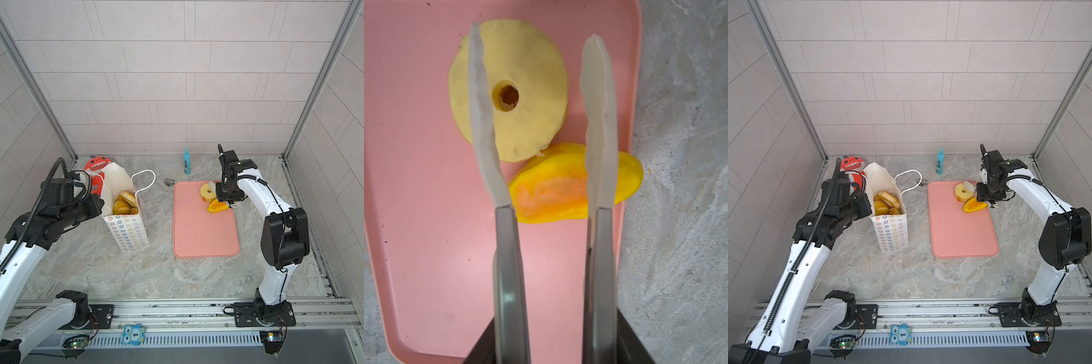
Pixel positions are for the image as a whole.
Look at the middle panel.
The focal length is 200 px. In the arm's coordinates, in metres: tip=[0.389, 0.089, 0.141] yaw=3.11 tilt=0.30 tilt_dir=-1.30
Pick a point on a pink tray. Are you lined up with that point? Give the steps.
Pink tray: pixel (418, 157)
Where the gripper would land: (565, 227)
Offset right in the picture ≈ -0.149 m
Offset up in the picture ≈ 0.065 m
Picture right, in the arm's axes = (cos(yaw), sin(yaw)) = (cos(3.11), sin(3.11)) = (-1.000, 0.032)
Picture up, in the arm's axes = (-sin(yaw), cos(yaw)) = (-0.032, -1.000)
Move = offset right × picture right + offset up × picture up = -0.149 × (-1.000, 0.032) + 0.065 × (-0.032, -1.000) = (0.147, -0.070) m
Target = tip + move = (0.389, 0.089) + (0.147, -0.070) = (0.536, 0.019) m
Length of the move = √(0.147² + (-0.070)²) = 0.163 m
Lined up (within 0.02 m)? 0.163 ≥ 0.02, so no
